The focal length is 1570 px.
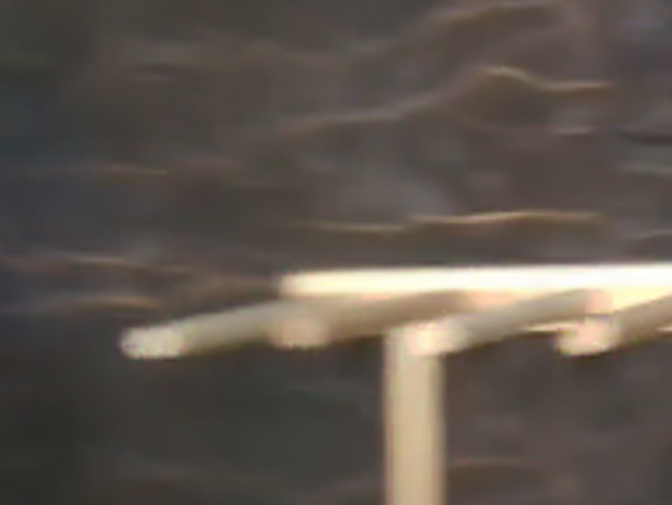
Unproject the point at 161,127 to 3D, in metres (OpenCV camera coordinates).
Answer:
(-0.059, -0.044, 0.574)

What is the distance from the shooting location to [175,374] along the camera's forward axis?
574mm

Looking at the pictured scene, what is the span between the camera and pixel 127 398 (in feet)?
1.92

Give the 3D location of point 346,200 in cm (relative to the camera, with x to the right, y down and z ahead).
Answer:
(0.4, -1.7, 53.5)

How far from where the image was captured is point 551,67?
1.615 feet

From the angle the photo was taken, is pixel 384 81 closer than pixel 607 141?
No

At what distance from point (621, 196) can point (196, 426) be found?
18.0cm

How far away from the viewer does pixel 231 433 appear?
56.3cm

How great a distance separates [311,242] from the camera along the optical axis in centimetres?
54.3

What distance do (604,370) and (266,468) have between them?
0.13 meters

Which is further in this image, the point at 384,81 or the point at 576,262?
the point at 384,81

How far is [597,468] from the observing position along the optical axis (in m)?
0.49

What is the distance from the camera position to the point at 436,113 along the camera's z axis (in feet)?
1.69

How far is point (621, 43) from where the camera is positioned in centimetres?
47.9

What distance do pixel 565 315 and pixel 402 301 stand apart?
60 mm

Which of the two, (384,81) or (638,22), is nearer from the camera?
(638,22)

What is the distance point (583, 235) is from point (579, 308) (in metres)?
0.02

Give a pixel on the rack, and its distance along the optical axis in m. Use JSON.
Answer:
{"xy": [541, 482], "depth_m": 0.500}
